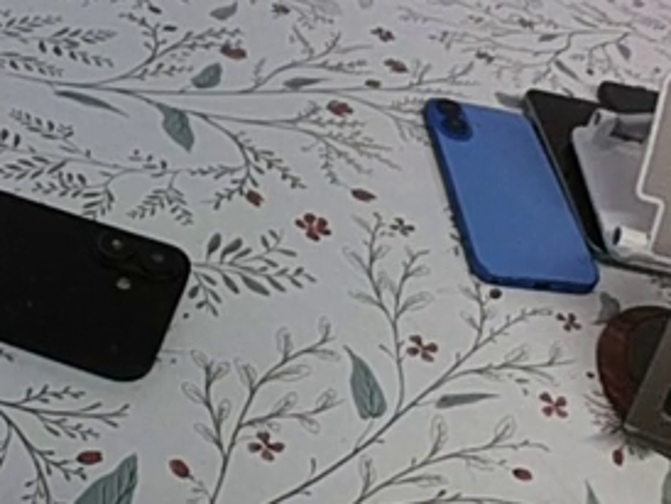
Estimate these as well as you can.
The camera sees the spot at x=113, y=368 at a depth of twelve inches.
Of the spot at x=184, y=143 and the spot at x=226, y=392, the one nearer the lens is the spot at x=226, y=392.
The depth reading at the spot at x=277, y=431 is twelve inches.
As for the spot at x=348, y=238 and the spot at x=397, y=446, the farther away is the spot at x=348, y=238.
